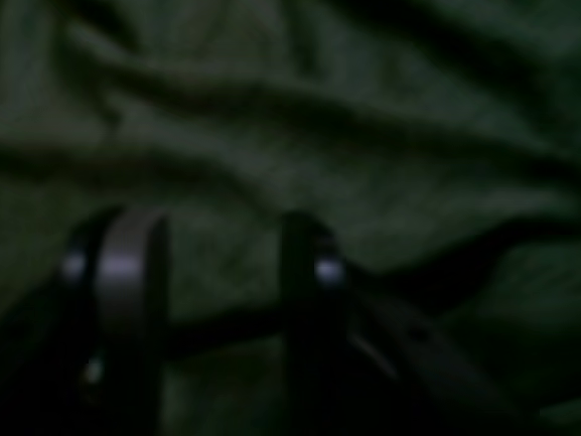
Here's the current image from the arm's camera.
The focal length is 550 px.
Is the spot at pixel (43, 128) nearer than 50 centimetres to the camera or not?
Yep.
Pick the farther one: the spot at pixel (251, 34) or the spot at pixel (483, 324).
spot at pixel (251, 34)
Compute the norm of the vector from the spot at pixel (251, 34) to the spot at pixel (492, 67). (Unit: cm)
7.7
Estimate how far from the lens the spot at pixel (553, 142) is. (Unit: cm)
15.3
